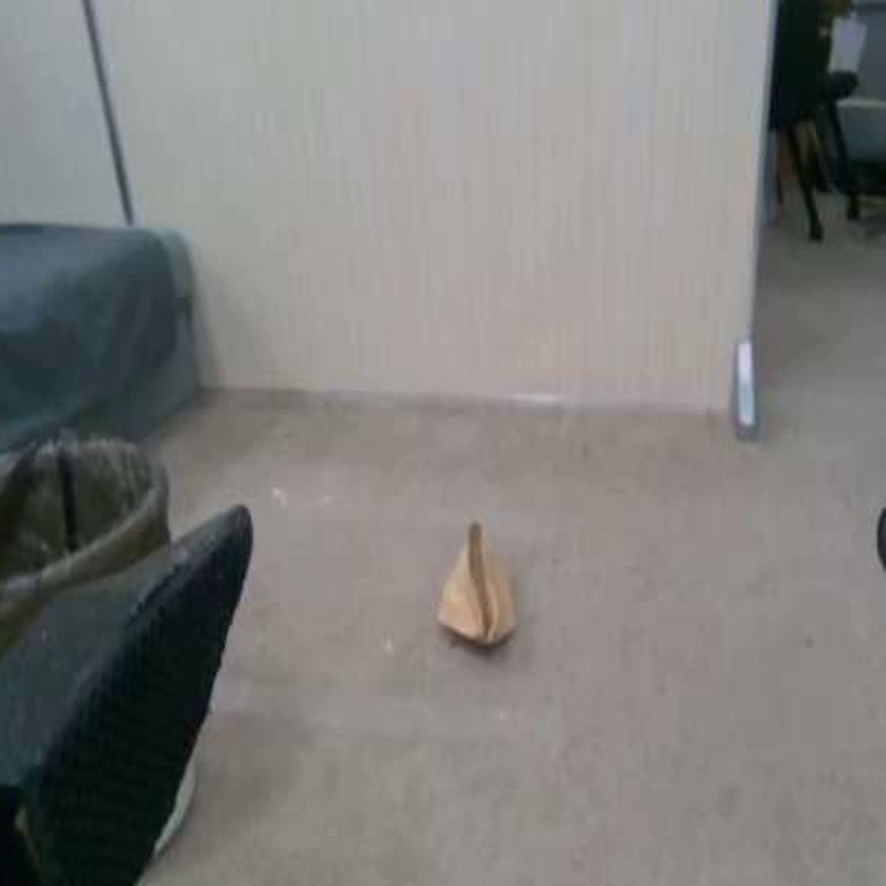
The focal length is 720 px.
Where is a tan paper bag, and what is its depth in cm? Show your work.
Location: (478, 593)
Edge pixels: (449, 573), (516, 603)
Size in the image = sqrt((516 - 449)^2 + (603 - 573)^2) = 73 px
Actual size: about 10.6 cm
Depth = focal length * actual size / size in the image = 720 * 10.6 / 73 = 104.5 cm
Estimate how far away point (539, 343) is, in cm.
154.8
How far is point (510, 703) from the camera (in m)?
0.820
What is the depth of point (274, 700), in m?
0.841
